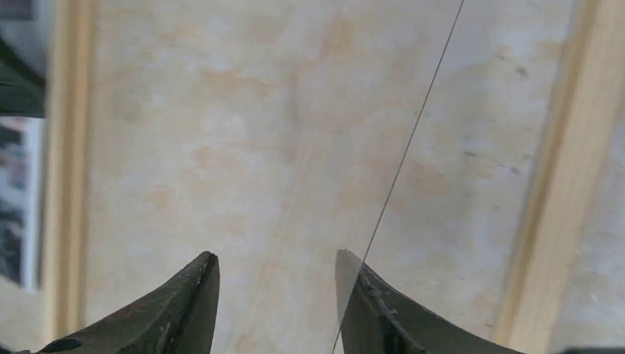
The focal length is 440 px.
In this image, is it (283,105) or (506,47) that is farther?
(283,105)

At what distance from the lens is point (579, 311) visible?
0.628ft

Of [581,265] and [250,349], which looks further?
[250,349]

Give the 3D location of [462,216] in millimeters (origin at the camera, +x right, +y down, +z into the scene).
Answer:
(71, 19, 210)

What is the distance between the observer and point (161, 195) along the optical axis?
0.29 m

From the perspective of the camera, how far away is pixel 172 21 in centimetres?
28.0

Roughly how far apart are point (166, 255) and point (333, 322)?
12.9 centimetres

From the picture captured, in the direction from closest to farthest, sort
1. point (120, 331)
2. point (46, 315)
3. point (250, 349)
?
point (120, 331)
point (250, 349)
point (46, 315)

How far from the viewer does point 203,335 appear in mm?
116

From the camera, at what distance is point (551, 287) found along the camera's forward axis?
19.5 cm

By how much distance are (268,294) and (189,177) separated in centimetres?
9.2

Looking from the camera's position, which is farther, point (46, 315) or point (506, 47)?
point (46, 315)

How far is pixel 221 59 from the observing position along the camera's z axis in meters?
0.27

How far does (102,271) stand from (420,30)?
28.4cm

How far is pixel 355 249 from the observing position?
235 mm

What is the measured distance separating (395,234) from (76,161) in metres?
0.25

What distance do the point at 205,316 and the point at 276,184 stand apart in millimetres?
141

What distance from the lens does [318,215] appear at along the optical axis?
0.24 meters

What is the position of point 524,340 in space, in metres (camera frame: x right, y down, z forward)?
(0.097, 0.075, 0.201)

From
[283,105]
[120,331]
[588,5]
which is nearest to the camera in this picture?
[120,331]

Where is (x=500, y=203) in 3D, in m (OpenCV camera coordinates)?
(0.085, 0.012, 0.203)

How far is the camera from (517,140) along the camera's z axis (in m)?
0.20

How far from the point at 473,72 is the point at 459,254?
0.09m
